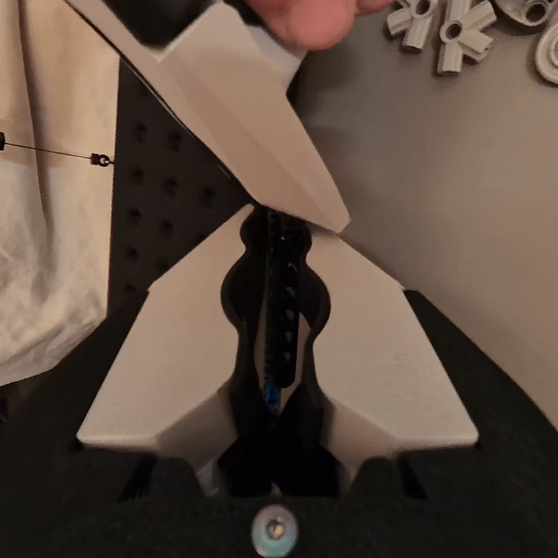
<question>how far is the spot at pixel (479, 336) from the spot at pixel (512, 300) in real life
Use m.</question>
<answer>0.018 metres</answer>
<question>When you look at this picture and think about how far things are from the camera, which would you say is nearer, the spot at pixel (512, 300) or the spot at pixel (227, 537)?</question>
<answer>The spot at pixel (227, 537)</answer>
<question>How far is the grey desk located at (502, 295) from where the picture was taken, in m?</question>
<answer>0.141 metres</answer>
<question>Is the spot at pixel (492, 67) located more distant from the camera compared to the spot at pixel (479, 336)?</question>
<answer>No</answer>
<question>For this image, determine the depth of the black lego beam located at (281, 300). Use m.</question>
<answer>0.141 metres</answer>
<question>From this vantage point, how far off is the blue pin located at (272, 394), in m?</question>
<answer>0.151 metres</answer>
